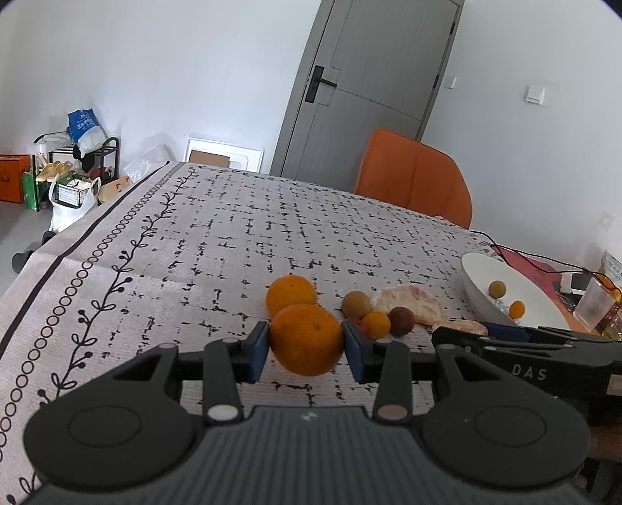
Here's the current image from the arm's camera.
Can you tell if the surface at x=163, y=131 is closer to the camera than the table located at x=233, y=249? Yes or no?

no

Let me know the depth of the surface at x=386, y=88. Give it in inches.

Depth: 59.2 inches.

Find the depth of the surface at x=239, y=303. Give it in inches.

I'd say 8.7 inches.

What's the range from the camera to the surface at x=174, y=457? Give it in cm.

Maybe 4.2 centimetres.

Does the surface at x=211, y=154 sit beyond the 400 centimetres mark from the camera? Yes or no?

no

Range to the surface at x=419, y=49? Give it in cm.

137.0 centimetres, roughly.

